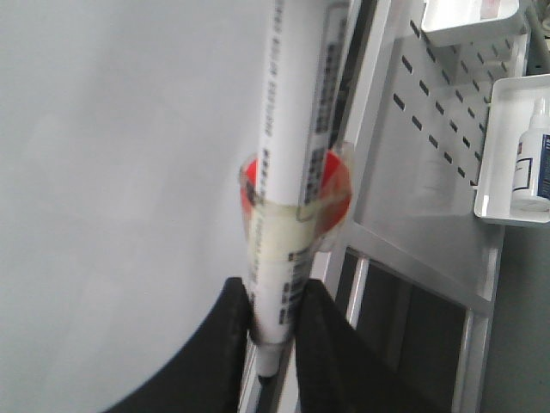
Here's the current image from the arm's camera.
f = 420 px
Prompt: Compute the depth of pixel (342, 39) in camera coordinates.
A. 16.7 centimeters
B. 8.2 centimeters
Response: B

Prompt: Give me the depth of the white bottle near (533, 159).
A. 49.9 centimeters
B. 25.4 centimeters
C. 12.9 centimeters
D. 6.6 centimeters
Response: A

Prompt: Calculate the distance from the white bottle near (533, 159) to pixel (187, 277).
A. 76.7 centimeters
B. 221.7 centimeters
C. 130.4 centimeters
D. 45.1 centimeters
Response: D

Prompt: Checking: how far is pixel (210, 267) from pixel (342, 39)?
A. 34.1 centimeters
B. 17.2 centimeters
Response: B

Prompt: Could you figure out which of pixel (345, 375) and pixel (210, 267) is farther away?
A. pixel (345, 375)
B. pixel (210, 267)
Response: B

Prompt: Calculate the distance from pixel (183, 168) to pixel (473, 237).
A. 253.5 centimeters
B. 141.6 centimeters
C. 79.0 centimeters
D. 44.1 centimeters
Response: D

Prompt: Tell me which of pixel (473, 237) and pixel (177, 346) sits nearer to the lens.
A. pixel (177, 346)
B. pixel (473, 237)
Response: A

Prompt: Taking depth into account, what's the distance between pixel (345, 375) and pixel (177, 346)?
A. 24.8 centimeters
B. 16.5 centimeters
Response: B

